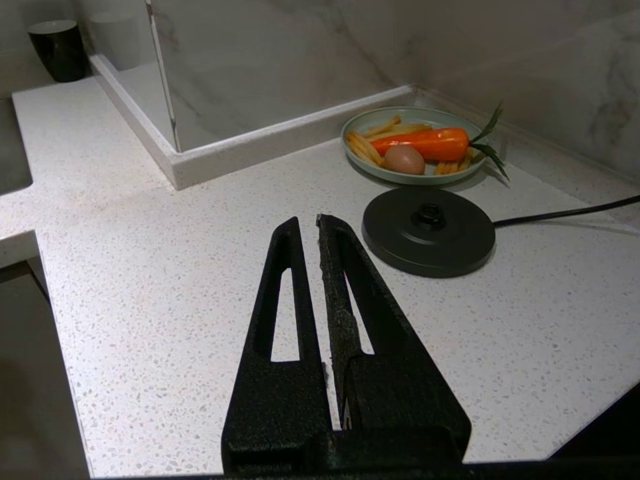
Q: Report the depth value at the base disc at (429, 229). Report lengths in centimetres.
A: 46.6 cm.
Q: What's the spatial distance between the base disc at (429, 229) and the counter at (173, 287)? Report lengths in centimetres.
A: They're about 27.0 cm apart.
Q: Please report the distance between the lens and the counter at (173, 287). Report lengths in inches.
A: It's about 16.5 in away.
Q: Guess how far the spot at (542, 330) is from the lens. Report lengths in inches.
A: About 15.6 in.
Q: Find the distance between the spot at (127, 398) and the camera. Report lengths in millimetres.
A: 329 mm, roughly.
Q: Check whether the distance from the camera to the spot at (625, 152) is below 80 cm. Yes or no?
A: yes
